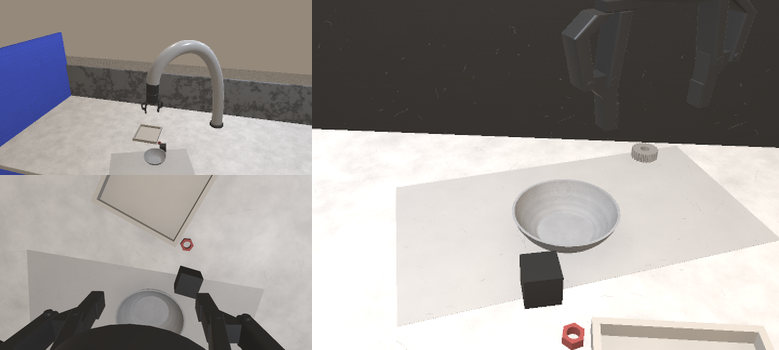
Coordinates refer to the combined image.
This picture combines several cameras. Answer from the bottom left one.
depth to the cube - 33 centimeters
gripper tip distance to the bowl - 26 centimeters
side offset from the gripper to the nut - Right 5 centimeters
